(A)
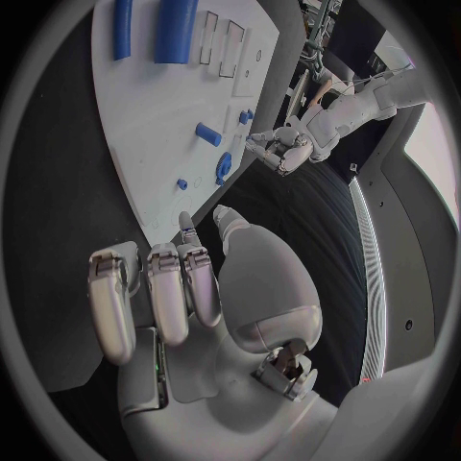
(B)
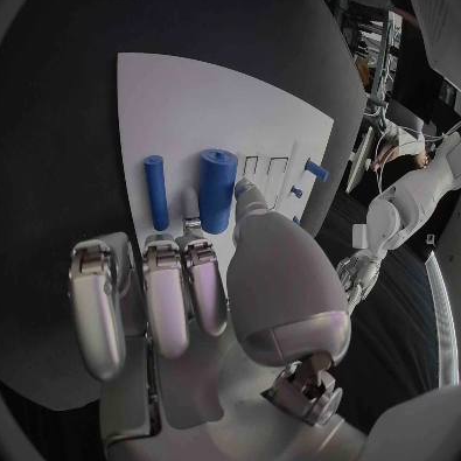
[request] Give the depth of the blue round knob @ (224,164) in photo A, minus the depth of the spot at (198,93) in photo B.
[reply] 20.8 centimetres
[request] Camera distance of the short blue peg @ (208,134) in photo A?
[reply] ~16.1 centimetres
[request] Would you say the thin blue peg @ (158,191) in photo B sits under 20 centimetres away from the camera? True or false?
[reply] true
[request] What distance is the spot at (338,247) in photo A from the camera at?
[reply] ~101.0 centimetres
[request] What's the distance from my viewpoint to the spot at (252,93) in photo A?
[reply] ~24.9 centimetres
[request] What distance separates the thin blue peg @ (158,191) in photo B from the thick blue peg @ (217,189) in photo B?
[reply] ~4.8 centimetres
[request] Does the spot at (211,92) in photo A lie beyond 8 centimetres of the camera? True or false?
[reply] true
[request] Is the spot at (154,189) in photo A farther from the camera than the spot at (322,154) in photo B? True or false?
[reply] false
